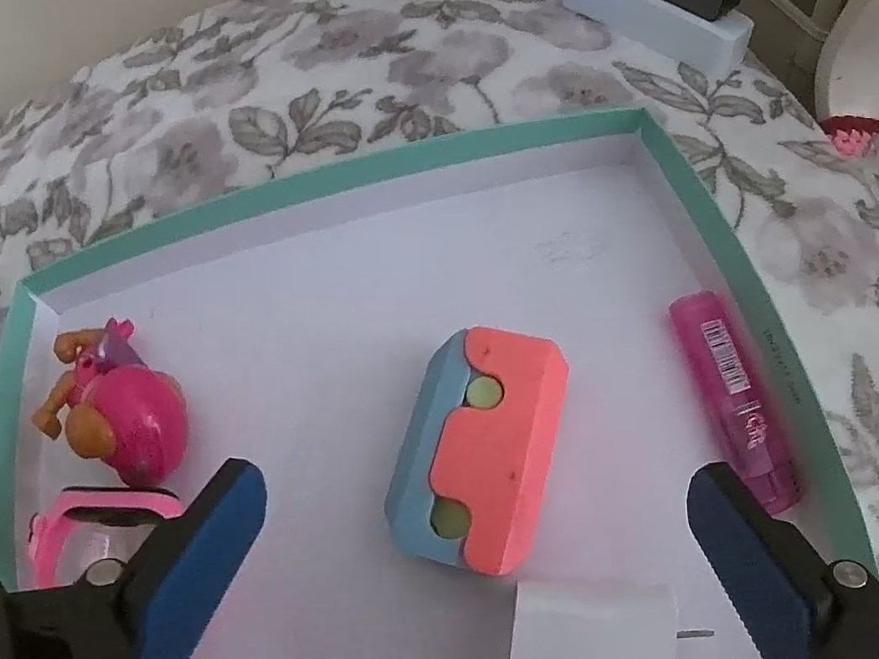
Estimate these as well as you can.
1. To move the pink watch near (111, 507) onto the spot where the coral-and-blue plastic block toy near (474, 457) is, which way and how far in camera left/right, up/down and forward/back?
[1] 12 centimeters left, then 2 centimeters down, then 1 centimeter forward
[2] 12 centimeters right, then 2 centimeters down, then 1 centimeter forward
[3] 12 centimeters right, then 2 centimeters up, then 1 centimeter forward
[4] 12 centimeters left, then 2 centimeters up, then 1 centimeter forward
3
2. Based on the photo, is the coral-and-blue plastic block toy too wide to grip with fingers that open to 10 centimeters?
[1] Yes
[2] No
2
